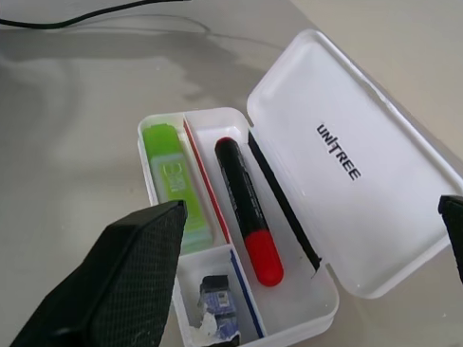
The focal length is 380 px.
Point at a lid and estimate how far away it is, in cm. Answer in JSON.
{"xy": [361, 179], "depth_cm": 23.0}
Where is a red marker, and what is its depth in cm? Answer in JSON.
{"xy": [258, 241], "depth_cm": 23.4}
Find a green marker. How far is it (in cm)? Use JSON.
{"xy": [168, 163], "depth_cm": 26.5}
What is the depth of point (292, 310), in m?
0.220
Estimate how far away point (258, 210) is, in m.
0.250
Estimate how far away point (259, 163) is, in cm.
30.0
